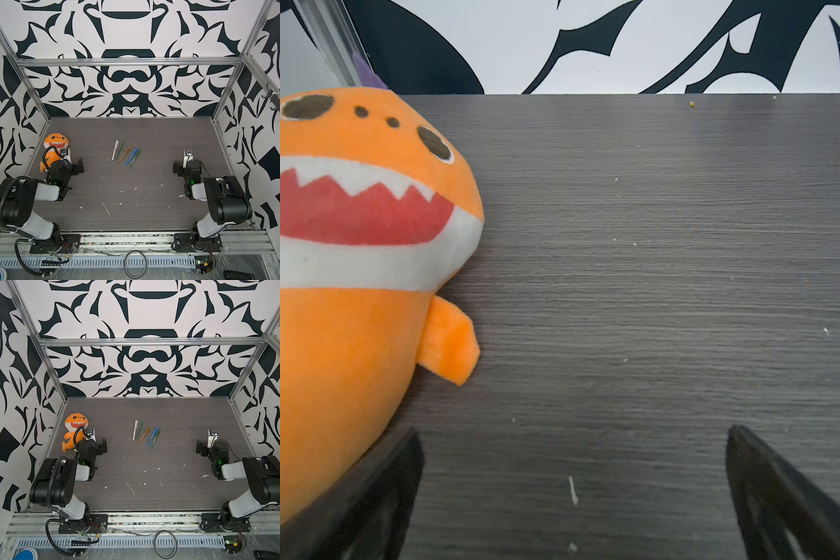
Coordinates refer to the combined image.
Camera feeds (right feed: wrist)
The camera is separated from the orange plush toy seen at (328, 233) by 13.3cm.
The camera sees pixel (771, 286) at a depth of 19.7cm.
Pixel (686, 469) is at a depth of 14.3cm.
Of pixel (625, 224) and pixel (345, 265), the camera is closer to pixel (345, 265).
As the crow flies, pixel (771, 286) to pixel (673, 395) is 9.9cm.
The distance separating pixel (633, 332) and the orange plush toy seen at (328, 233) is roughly 15.7cm.
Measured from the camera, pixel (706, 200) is 24.8cm away.
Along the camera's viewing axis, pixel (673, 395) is 16.2cm out.
